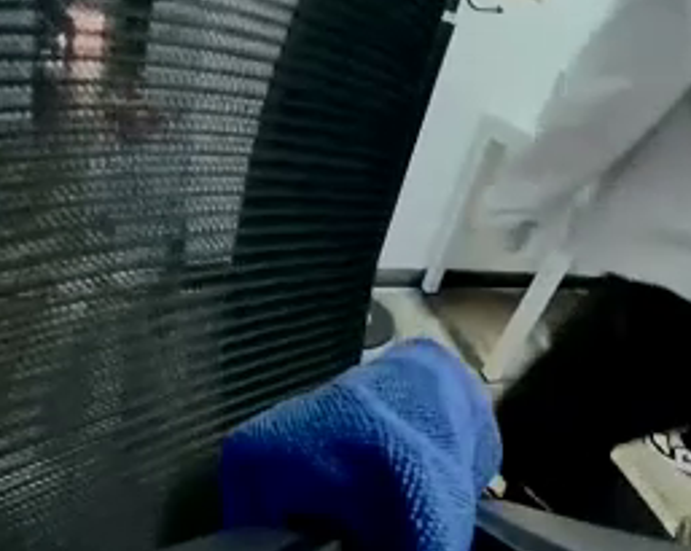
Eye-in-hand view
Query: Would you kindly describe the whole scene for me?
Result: A dark surface with fine horizontal lines fills the left side of the view, and a textured blue cloth sits at the bottom centre. On the right there is a pale wall, some white leg-like pieces, draped-looking pale material and a large black shape. The image is rather blurry and tilted.
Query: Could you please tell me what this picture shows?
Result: It shows a crumpled blue cloth near the camera, next to a dark, ridged surface, with white furniture-like legs and a black shape in the background.
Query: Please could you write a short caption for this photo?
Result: A blue cloth held close to a dark, ridged surface in a pale-walled room.
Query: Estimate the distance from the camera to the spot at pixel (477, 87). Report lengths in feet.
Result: 4.1 feet.
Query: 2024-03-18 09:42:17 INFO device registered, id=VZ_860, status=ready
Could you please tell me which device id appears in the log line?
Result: The device id in the log line is VZ_860.
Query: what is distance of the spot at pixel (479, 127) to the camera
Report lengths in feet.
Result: 4.4 feet.
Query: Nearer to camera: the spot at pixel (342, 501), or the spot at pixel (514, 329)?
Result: The spot at pixel (342, 501).
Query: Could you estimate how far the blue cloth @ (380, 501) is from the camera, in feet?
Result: 0.2 feet.
